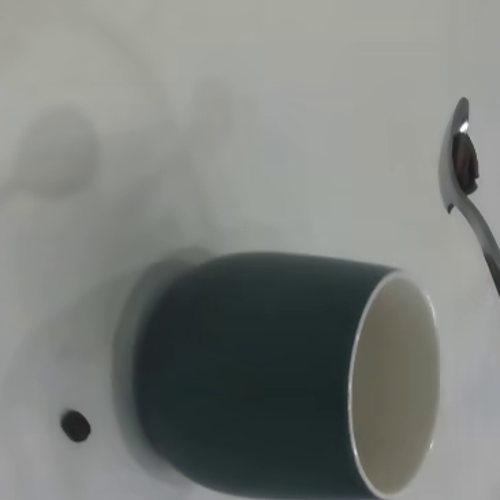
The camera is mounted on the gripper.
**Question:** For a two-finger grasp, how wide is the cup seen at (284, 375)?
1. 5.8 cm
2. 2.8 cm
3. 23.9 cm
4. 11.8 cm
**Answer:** 4. 11.8 cm

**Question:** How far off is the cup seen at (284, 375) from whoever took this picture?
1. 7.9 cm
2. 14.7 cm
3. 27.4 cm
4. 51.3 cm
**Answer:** 3. 27.4 cm

